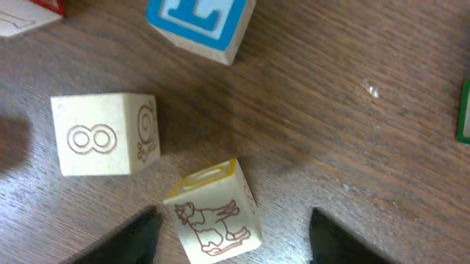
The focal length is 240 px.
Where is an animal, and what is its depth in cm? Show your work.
Position in the image: (219, 240)
Edges: (194, 231), (239, 210)
Size in the image = sqrt((239 - 194)^2 + (231 - 210)^2) = 50 px
Real size: about 1.9 cm
Distance = focal length * real size / size in the image = 240 * 1.9 / 50 = 9.1 cm
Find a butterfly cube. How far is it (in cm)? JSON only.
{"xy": [209, 202], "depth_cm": 8.7}
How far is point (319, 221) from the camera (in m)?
0.08
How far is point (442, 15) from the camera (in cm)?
10.4
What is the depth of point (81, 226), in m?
0.13
